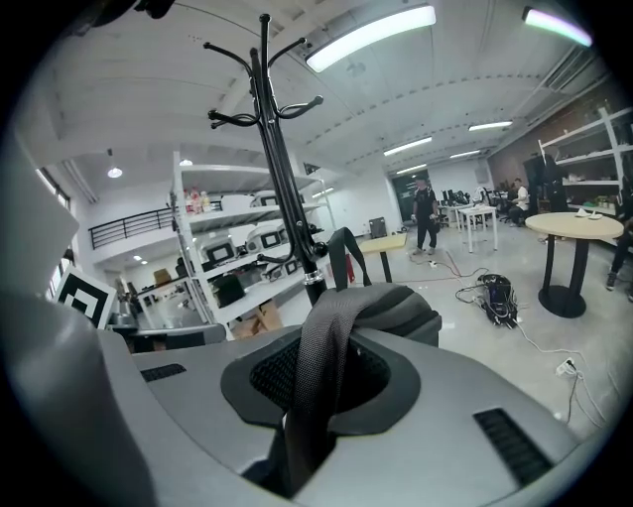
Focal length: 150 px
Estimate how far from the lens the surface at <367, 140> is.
292 centimeters.
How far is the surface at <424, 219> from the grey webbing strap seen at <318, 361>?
330 centimeters.
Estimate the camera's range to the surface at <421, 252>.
281 centimeters.
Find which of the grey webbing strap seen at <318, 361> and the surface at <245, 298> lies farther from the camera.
The surface at <245, 298>.
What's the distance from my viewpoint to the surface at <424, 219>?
251 centimeters.
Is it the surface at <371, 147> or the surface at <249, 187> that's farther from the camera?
The surface at <371, 147>.
